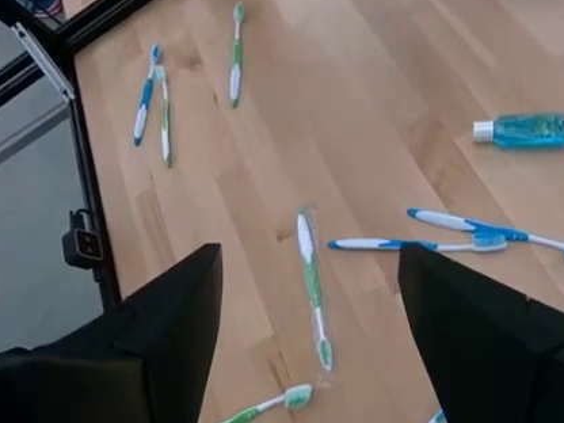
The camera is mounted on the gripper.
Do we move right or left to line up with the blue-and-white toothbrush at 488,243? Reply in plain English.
Right, judging by the image.
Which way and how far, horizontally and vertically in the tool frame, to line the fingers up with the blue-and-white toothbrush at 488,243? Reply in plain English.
The gripper should go 20.6 cm right and 15.3 cm down.
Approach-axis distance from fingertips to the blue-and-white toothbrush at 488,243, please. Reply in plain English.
Approx. 29.9 cm.
